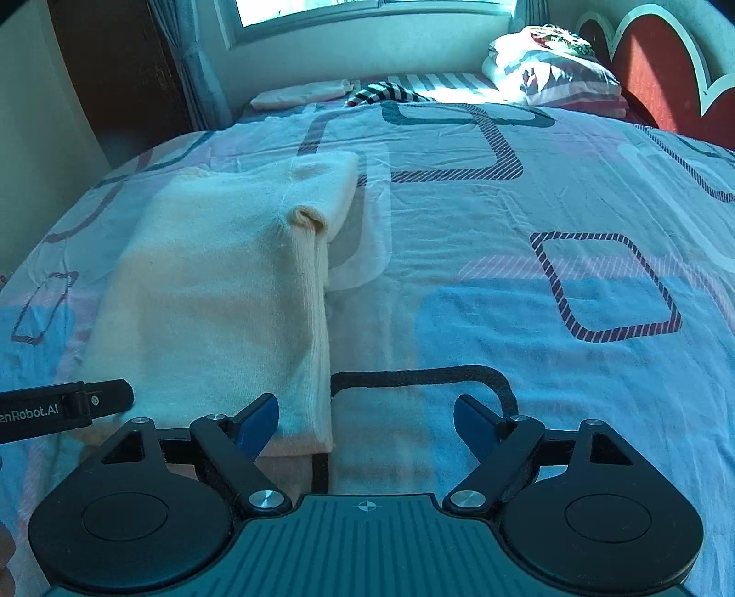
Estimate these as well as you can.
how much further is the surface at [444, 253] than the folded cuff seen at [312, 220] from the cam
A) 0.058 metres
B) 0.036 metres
B) 0.036 metres
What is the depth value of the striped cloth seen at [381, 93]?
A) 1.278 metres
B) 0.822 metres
B) 0.822 metres
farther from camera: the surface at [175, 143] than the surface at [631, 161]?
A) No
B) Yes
B) Yes
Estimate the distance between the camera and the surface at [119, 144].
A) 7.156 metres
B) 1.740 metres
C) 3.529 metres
B) 1.740 metres
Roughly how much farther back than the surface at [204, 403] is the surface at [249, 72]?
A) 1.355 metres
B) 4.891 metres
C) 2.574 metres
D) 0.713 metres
A) 1.355 metres
